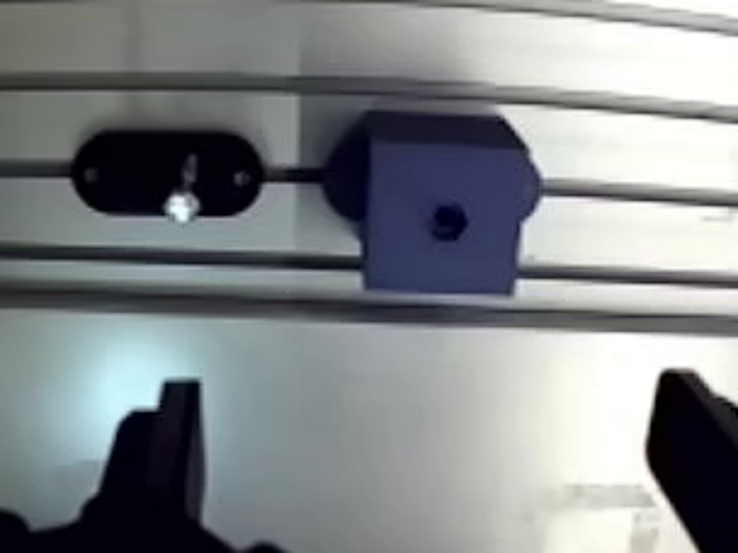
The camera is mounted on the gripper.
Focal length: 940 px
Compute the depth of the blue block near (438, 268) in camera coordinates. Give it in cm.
45.0
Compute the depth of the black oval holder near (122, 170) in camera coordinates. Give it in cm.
48.1
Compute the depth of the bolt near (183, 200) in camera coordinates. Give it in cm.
45.3
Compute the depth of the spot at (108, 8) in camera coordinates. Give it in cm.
46.3
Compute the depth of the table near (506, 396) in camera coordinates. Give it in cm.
54.8
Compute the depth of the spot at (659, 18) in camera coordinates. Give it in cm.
48.4
